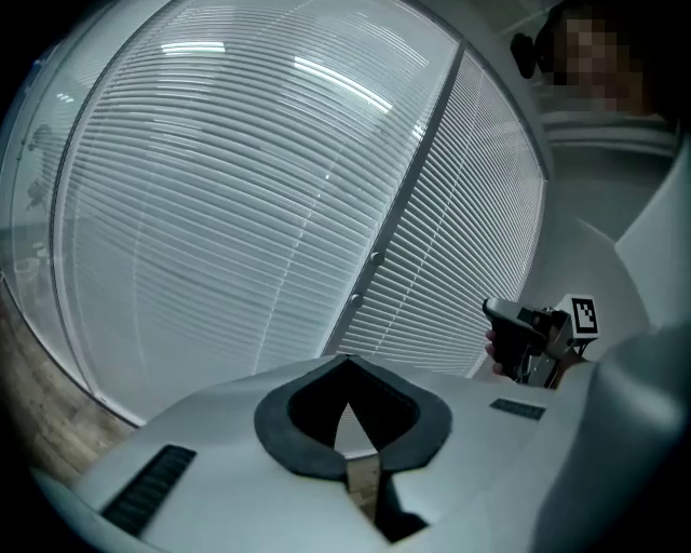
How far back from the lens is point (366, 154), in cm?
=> 32.2 cm
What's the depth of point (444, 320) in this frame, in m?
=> 0.555 m
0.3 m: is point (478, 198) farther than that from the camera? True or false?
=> true
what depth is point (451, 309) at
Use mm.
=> 552 mm
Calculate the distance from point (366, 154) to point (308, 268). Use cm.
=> 29.6 cm
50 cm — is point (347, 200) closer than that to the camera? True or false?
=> true
